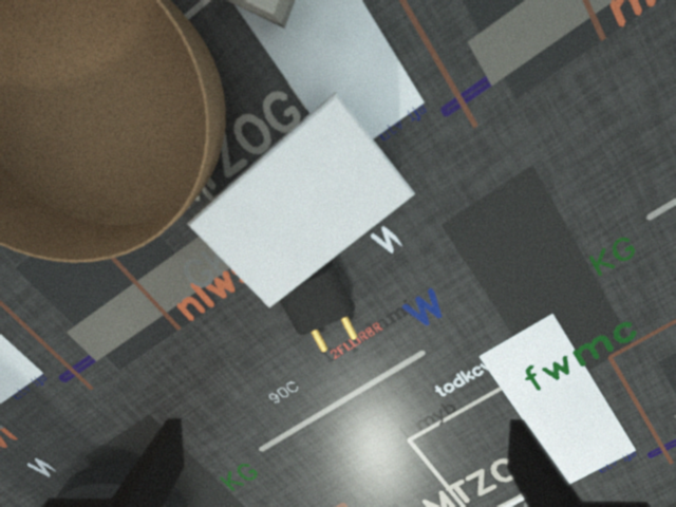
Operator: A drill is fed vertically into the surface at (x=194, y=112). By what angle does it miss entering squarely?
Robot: Approximately 0°
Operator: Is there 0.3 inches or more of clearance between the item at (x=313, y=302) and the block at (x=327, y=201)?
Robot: No
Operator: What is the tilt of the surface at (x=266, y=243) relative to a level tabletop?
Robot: Approximately 0°
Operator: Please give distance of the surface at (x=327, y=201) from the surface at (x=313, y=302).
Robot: Approximately 2.7 inches
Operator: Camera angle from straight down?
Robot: Approximately 20°
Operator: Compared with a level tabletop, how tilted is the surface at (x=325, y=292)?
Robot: Approximately 1°
